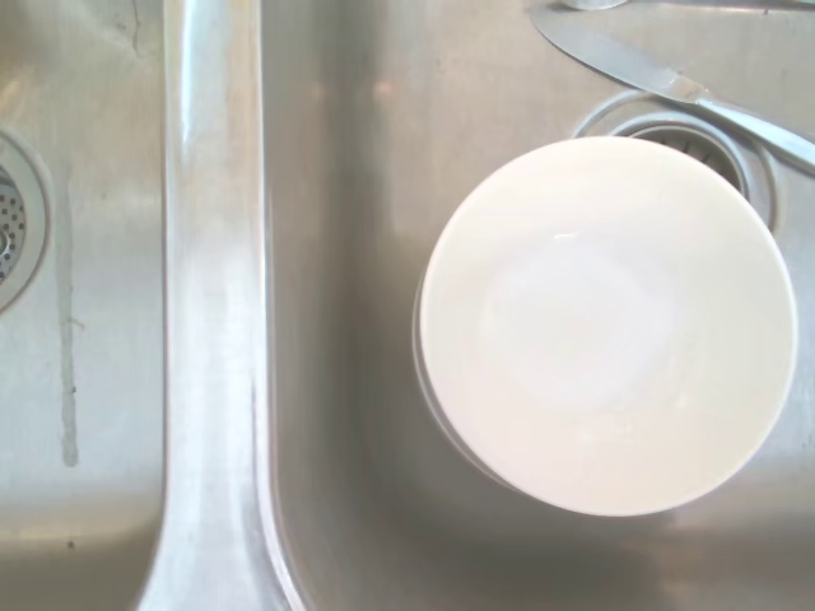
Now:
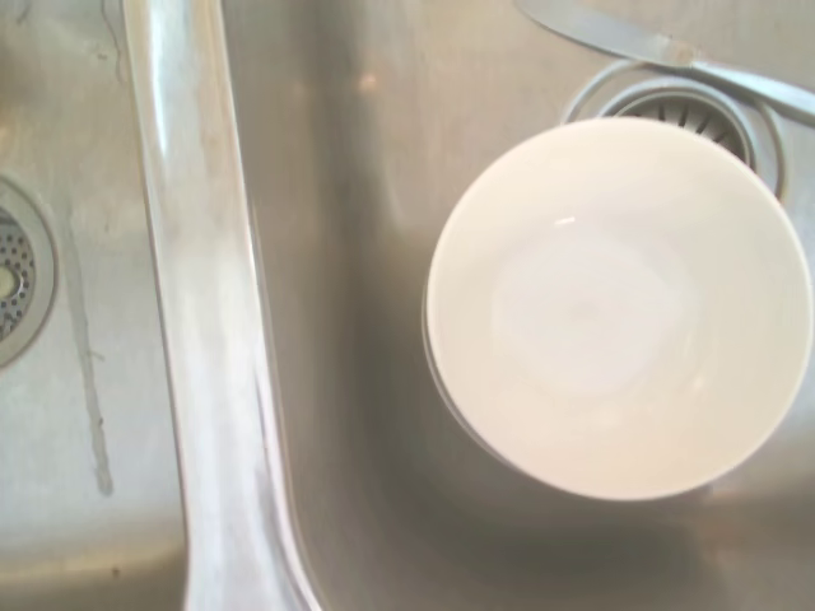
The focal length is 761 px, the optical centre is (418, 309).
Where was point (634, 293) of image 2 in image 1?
[624, 313]
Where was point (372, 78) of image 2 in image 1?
[388, 82]
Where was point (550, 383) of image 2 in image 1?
[534, 392]
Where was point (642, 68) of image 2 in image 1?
[649, 99]
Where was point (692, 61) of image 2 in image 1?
[697, 99]
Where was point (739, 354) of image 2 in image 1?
[721, 381]
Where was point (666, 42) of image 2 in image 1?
[675, 77]
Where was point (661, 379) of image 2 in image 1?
[643, 400]
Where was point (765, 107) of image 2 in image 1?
[763, 150]
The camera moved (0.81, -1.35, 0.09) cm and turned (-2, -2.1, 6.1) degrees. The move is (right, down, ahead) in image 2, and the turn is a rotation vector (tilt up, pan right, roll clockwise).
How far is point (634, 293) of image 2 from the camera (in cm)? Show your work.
Same point in image 1: (624, 313)
Lens distortion: small
With the camera's turn undone = (624, 313) rotated by (2, 2.1, -6.1) degrees = (652, 263)
Parallax in y = 263 - 293 = -30 px
Pixels from centre = 263 - 309 = -46 px
Depth = (focal length × move down - pixels from centre × move ahead) / parallax = (761 × (-1.35) - (-46) × 0.09) / (-30) = (-1027.35 - (-4.14)) / (-30) = -1023.21 / (-30) = 34.1 cm
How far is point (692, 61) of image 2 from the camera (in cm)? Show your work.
Same point in image 1: (697, 99)
Lens distortion: small
With the camera's turn undone = (697, 99) rotated by (2, 2.1, -6.1) degrees = (706, 36)
Parallax in y = 36 - 61 = -25 px
Pixels from centre = 36 - 309 = -273 px
Depth = (focal length × move down - pixels from centre × move ahead) / parallax = (761 × (-1.35) - (-273) × 0.09) / (-25) = (-1027.35 - (-24.57)) / (-25) = -1002.78 / (-25) = 40.1 cm
